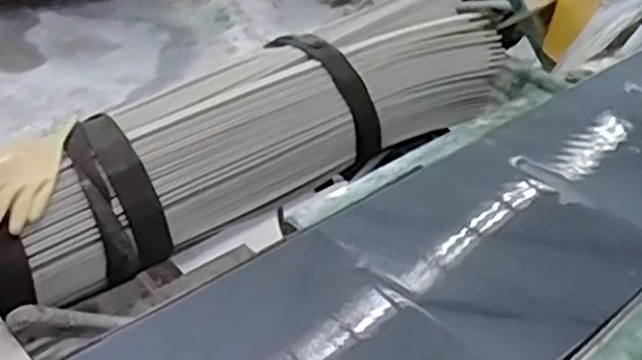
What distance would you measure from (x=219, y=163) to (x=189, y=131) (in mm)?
67

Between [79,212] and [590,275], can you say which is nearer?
[590,275]

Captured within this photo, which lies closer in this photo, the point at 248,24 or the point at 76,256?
the point at 76,256

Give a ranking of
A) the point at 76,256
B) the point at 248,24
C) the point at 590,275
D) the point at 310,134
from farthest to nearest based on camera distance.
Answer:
the point at 248,24, the point at 310,134, the point at 76,256, the point at 590,275

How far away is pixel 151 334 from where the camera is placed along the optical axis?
0.700 meters

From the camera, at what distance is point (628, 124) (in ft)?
3.412

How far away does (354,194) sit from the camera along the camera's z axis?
901 mm

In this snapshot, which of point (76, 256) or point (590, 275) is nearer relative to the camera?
point (590, 275)

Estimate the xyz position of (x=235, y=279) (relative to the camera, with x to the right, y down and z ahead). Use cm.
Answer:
(-8.8, 10.4, 75.6)

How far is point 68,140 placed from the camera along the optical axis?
104.6 cm

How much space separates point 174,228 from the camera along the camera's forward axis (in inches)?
40.65

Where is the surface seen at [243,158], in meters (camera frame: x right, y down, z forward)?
(-0.116, -0.032, 1.090)

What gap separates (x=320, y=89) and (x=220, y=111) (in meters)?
0.157

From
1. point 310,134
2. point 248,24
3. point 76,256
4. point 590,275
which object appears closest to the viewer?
point 590,275

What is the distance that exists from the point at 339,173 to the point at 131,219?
348 millimetres

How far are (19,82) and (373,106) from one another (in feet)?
5.649

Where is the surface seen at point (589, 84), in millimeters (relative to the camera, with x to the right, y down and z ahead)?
(429, -152, 1145)

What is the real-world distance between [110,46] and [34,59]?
0.262 metres

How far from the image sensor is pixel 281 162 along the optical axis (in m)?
1.109

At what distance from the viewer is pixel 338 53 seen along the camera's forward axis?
3.871ft

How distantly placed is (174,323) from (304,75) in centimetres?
54.9

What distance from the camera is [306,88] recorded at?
1140 millimetres

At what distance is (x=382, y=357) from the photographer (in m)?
0.671
